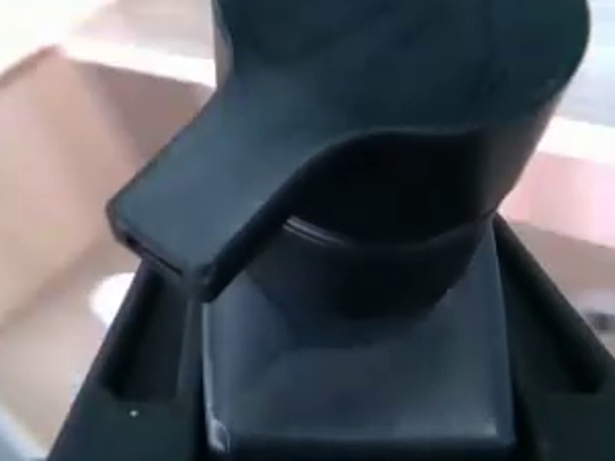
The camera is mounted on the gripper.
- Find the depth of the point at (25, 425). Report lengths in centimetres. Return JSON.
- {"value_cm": 66.9}
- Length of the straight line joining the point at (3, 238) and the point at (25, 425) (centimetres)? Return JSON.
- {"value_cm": 22.4}
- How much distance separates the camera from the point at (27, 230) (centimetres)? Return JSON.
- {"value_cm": 78.1}
